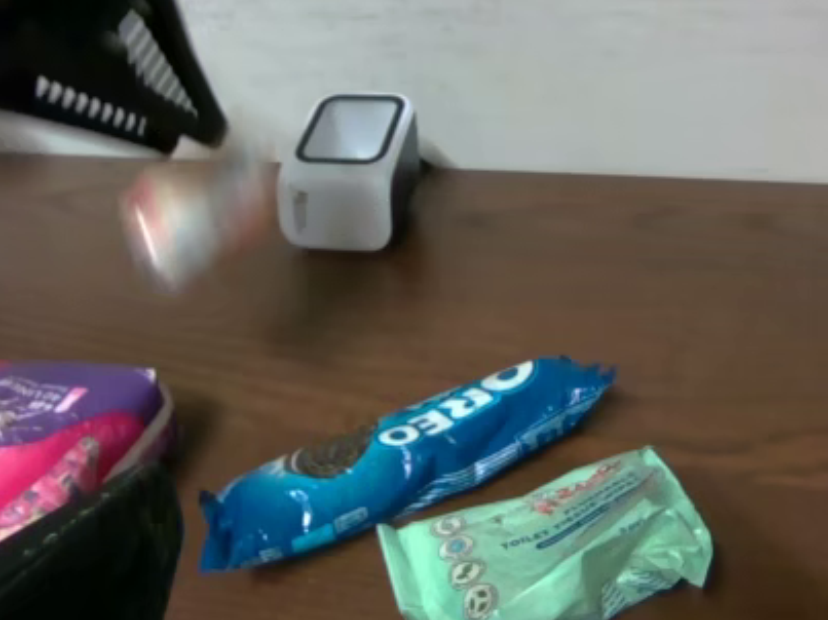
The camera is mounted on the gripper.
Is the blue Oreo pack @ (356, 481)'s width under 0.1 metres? yes
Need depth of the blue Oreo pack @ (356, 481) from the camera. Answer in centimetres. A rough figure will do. 27 centimetres
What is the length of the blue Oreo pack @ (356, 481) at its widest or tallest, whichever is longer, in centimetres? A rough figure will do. 19 centimetres
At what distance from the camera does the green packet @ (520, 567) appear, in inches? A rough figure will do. 9 inches
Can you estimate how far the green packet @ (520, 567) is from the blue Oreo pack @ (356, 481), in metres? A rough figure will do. 0.08 metres
